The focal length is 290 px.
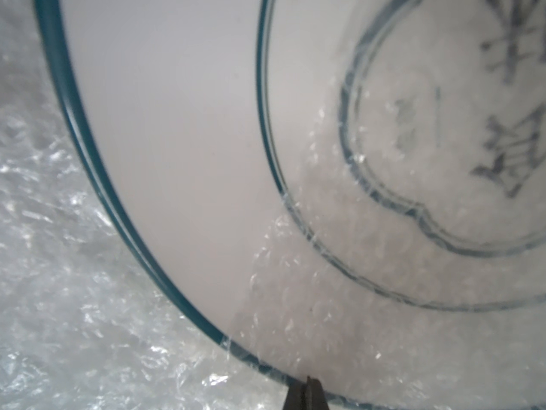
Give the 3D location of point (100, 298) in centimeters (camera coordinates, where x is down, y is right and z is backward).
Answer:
(3.0, -5.8, -10.4)

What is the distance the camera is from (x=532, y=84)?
63 millimetres

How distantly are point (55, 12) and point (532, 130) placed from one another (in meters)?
0.12

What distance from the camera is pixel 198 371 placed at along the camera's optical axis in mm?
108

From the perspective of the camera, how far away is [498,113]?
0.219ft

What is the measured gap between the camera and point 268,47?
70mm

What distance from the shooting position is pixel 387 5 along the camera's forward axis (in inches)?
2.50

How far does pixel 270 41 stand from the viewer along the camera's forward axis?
2.72 inches

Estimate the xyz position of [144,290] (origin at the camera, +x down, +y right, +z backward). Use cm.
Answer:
(2.7, -4.2, -10.0)

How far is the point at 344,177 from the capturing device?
7.9cm

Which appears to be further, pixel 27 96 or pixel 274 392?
pixel 274 392

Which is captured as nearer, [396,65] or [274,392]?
[396,65]

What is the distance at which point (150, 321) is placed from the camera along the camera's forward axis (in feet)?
0.34

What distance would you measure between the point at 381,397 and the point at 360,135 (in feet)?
0.29

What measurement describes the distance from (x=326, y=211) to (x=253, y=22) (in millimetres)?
47

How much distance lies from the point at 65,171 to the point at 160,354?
0.07m

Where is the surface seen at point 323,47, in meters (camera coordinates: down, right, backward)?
(-0.034, 0.012, -0.068)

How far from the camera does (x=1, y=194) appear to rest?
9.5 centimetres

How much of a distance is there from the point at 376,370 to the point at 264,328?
0.139ft

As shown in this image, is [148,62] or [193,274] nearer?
[148,62]
